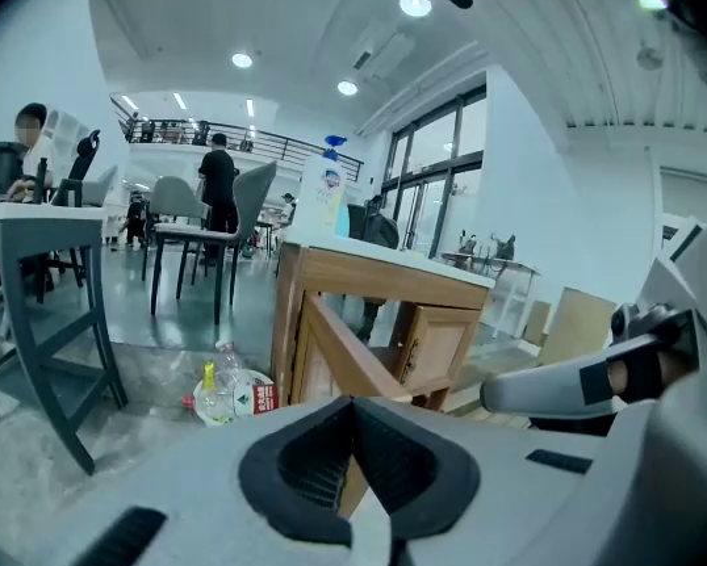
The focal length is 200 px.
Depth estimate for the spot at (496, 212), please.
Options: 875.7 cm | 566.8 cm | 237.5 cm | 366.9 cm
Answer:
237.5 cm
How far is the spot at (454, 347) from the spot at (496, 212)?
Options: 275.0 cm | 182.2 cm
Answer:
275.0 cm
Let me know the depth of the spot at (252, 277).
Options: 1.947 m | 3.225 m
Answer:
1.947 m
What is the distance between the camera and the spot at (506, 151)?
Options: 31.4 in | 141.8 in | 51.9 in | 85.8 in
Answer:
85.8 in
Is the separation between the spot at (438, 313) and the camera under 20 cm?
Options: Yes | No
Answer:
No
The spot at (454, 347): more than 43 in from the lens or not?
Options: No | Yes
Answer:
No
